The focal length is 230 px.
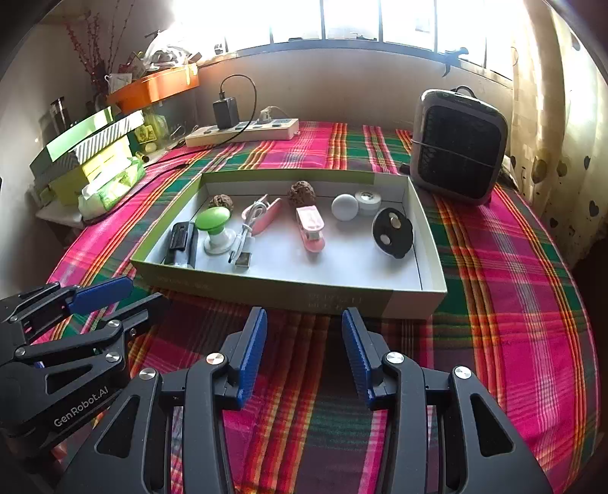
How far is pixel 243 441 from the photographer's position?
4.07 inches

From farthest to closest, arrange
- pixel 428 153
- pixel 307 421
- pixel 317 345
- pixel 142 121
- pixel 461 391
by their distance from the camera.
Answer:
pixel 142 121, pixel 428 153, pixel 317 345, pixel 307 421, pixel 461 391

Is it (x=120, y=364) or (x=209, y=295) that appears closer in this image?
(x=120, y=364)

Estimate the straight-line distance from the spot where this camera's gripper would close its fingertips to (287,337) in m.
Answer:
0.032

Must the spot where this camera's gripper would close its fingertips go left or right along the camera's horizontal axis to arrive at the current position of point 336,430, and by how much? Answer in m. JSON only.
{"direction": "right", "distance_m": 0.019}

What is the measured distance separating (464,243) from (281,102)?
563mm

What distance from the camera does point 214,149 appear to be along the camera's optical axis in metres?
0.419

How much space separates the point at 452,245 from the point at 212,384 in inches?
9.05

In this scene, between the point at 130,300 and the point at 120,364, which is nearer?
the point at 120,364

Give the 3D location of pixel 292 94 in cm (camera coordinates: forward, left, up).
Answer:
(51.0, 2.7, 42.1)

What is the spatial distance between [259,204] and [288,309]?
0.101 m

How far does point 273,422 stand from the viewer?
113 millimetres

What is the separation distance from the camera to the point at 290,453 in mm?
99

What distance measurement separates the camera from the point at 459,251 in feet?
0.632

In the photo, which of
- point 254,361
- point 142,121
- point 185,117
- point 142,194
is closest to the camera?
point 254,361

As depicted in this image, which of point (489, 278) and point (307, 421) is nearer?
point (307, 421)

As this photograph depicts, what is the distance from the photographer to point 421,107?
0.669 feet

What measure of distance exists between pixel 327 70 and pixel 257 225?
499mm

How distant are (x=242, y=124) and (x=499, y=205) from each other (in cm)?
50.7

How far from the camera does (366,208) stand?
0.214 meters

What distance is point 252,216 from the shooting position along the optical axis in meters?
0.210

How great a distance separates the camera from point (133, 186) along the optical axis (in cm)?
34.7

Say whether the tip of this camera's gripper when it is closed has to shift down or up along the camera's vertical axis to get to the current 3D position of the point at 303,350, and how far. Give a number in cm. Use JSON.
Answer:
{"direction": "down", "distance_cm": 2.6}

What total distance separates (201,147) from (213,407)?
515 millimetres

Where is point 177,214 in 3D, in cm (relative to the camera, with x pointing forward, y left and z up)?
(22.0, 13.2, 4.3)

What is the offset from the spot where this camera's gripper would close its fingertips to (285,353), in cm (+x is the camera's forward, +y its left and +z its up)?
(1.5, 1.2, -2.8)

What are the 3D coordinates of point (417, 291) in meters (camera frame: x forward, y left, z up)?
(0.127, -0.069, -0.022)
